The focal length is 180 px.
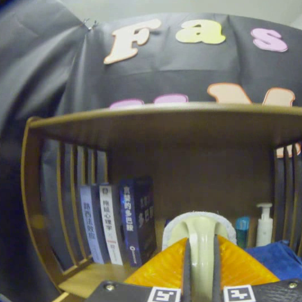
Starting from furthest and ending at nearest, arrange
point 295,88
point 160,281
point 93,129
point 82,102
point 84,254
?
point 82,102
point 295,88
point 84,254
point 93,129
point 160,281

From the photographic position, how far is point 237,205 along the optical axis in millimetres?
482

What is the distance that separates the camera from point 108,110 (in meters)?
0.249

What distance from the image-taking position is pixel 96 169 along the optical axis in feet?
1.715

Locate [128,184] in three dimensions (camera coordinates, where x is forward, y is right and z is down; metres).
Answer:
(0.414, -0.055, 0.086)

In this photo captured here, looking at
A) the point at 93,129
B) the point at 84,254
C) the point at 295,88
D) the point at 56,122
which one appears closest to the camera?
the point at 56,122

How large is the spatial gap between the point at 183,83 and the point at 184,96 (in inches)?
2.60

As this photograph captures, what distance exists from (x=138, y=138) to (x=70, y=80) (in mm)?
641

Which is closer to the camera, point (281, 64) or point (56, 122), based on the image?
point (56, 122)

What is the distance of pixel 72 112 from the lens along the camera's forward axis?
0.740 metres

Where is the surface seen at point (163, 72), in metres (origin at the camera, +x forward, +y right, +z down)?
(0.675, 0.028, -0.356)

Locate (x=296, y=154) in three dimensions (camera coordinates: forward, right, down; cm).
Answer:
(33.3, 33.4, 0.1)

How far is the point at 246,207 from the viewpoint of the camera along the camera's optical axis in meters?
0.472

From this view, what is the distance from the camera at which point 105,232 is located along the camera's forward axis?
1.352ft

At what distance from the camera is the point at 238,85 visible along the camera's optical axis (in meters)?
0.587

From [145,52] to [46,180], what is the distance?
737mm

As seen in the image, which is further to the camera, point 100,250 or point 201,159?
point 201,159

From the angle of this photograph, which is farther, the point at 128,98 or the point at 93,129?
the point at 128,98

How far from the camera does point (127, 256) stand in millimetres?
414

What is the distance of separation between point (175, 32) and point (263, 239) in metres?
1.027

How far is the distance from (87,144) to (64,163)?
97mm

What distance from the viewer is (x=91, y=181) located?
0.501 metres

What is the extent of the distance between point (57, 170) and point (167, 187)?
12.80 inches
